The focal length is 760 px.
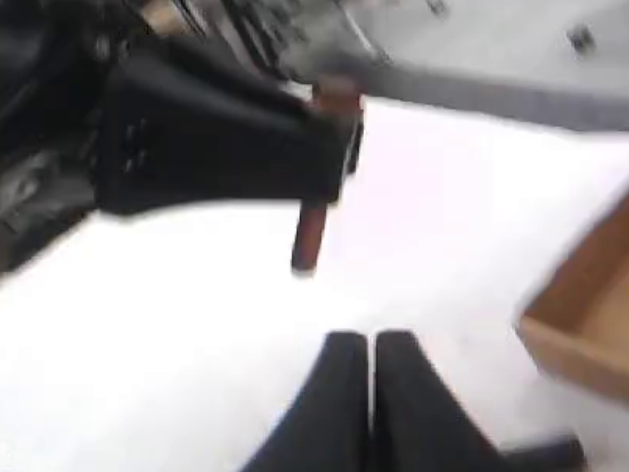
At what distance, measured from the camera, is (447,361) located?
42.9 cm

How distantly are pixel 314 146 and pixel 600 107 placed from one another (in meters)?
0.380

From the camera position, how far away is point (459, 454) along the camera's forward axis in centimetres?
8.3

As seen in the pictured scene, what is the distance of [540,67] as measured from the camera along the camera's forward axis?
200.8 cm

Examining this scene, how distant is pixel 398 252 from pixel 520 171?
10.4 centimetres

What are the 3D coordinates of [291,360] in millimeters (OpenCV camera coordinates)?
(-14, 78, 496)

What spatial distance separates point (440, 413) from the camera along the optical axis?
9.1cm

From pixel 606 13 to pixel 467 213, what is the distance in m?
1.790

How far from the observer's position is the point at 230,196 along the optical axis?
243 millimetres

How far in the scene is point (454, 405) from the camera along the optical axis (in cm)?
9.4

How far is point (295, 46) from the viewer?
9.539 ft

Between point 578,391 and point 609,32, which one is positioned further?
point 609,32

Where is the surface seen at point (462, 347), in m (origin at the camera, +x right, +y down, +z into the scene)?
(0.083, 0.062, 0.431)

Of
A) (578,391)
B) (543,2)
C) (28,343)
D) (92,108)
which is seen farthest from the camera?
(543,2)

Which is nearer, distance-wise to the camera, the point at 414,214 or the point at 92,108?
the point at 92,108

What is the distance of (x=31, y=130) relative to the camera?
0.752 feet

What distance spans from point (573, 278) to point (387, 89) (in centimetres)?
39.3

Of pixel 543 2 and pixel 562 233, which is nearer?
pixel 562 233

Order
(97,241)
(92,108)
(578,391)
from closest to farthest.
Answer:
(92,108)
(578,391)
(97,241)

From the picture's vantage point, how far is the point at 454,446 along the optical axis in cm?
8.4

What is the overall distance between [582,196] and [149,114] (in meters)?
0.331

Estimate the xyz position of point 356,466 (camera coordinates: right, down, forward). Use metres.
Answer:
(0.005, 0.024, 0.084)

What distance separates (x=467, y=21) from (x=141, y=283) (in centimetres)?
204.8
